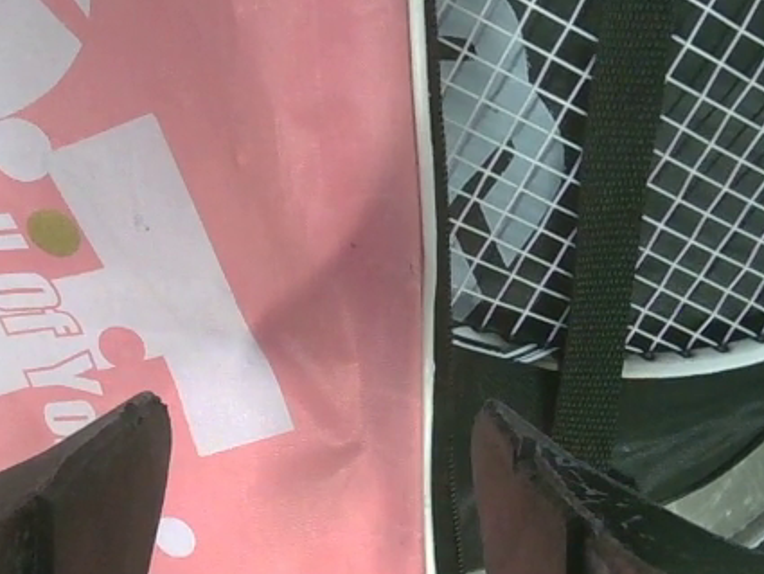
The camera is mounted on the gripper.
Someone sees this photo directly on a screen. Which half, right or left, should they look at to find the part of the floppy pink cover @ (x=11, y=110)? Left.
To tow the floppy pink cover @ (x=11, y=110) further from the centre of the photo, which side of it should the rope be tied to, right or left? Left.
